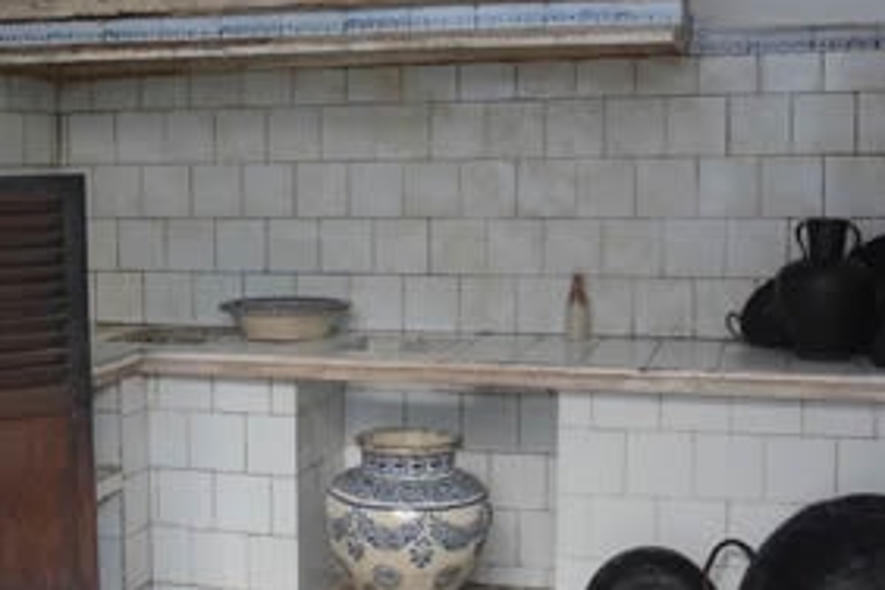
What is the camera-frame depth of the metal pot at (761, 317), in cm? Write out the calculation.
Opposite edges: (772, 276), (772, 348)
True size across the view ~ 21.4 cm
Size in pixels = 348 - 276 = 72 px
Focal length ~ 1420 px
Distance from the camera = focal length * true size / size in pixels = 1420 * 21.4 / 72 = 422.1 cm
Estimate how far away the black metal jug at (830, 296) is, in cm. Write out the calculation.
Opposite edges: (824, 216), (824, 359)
True size across the view ~ 38.9 cm
Size in pixels = 359 - 216 = 143 px
Distance from the camera = focal length * true size / size in pixels = 1420 * 38.9 / 143 = 386.3 cm
